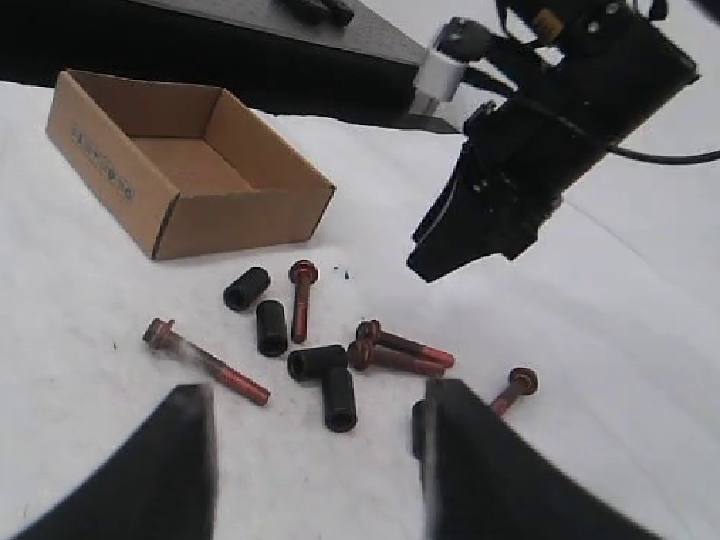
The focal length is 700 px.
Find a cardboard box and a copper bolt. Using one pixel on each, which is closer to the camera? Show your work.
Cardboard box: at (195, 176), depth ≈ 55.0 cm
Copper bolt: at (161, 337), depth ≈ 36.9 cm
Comparison: 36.9 < 55.0
Closer to the camera: copper bolt
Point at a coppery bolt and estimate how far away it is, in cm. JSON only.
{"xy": [524, 380], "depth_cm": 48.0}
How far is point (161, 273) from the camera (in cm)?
43.0
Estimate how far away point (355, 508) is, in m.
0.339
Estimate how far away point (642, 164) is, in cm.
79.5
